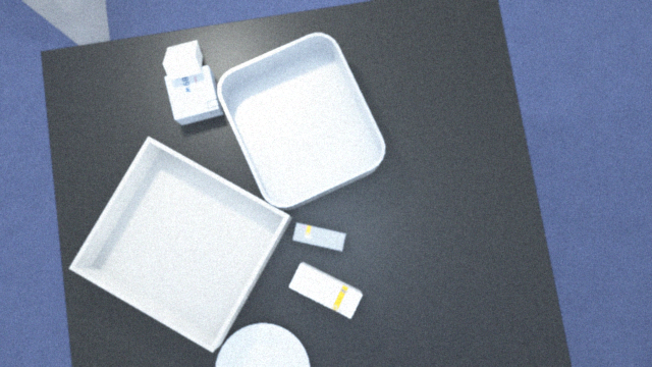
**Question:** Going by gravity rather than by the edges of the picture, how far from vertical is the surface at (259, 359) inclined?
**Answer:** approximately 90°

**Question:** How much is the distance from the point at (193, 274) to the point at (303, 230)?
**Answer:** approximately 252 millimetres

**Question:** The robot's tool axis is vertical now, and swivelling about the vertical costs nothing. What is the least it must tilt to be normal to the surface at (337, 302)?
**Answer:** approximately 0°

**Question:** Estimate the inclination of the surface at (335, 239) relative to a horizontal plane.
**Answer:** approximately 0°

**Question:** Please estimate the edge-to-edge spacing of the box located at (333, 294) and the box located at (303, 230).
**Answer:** approximately 39 millimetres

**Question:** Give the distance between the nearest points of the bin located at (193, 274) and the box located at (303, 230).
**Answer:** approximately 19 millimetres

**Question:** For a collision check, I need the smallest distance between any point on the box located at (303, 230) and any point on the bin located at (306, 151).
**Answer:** approximately 33 millimetres

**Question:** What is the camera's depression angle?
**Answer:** approximately 84°

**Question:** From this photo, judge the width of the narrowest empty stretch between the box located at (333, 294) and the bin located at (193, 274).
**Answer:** approximately 63 millimetres

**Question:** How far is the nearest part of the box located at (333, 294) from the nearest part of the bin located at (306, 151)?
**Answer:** approximately 110 millimetres

